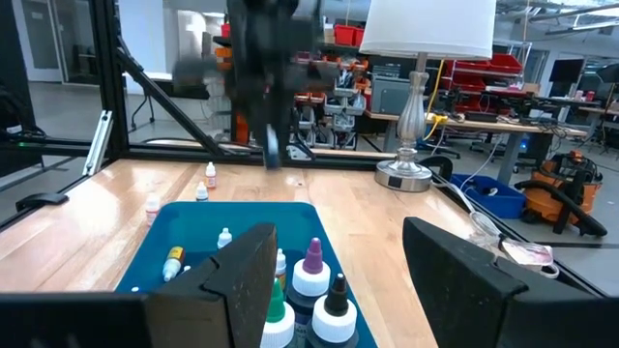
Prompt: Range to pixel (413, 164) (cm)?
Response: 70.6 centimeters

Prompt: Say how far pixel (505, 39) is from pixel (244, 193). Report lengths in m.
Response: 5.161 meters

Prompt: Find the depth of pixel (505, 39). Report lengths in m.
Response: 4.399 meters

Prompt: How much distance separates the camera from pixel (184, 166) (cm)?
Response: 71.3 centimeters

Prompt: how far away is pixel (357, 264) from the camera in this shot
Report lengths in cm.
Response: 41.1 centimeters

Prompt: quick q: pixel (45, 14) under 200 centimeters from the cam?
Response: No

